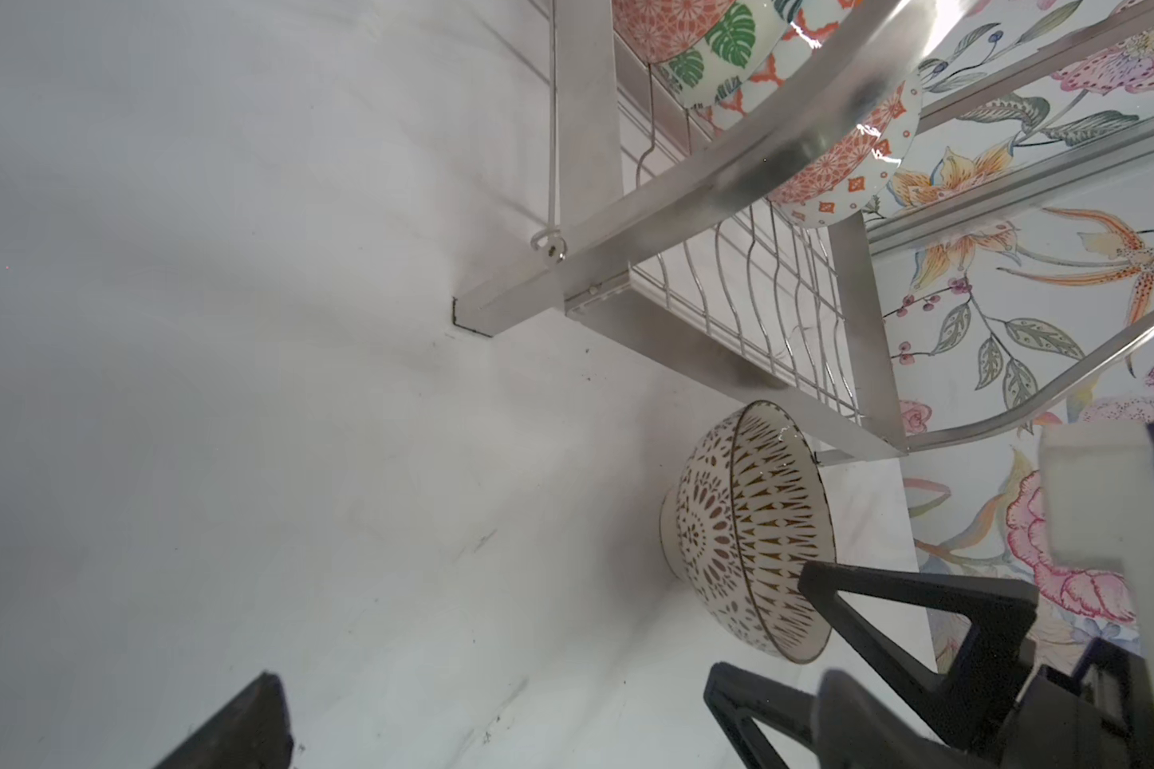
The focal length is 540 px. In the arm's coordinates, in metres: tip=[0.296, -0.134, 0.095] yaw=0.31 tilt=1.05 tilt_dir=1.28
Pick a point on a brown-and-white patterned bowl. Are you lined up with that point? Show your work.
Brown-and-white patterned bowl: pixel (729, 543)
Where the gripper would land if it went straight down: (327, 666)
Gap right in the image ≈ 0.138 m
Gap up in the image ≈ 0.037 m
Image right, in the arm's axes = (cos(yaw), sin(yaw)) = (cos(0.31), sin(0.31)) = (0.952, 0.305)
Image up, in the arm's axes = (-sin(yaw), cos(yaw)) = (-0.305, 0.952)
Move = gap right * image right + gap up * image up = 0.138 * (0.952, 0.305) + 0.037 * (-0.305, 0.952) = (0.120, 0.077) m
Goal = tip + move = (0.296, -0.134) + (0.120, 0.077) = (0.416, -0.057) m
Distance to move = sqrt(0.120^2 + 0.077^2) = 0.143 m
Lined up (within 0.02 m)? 0.143 >= 0.02, so no
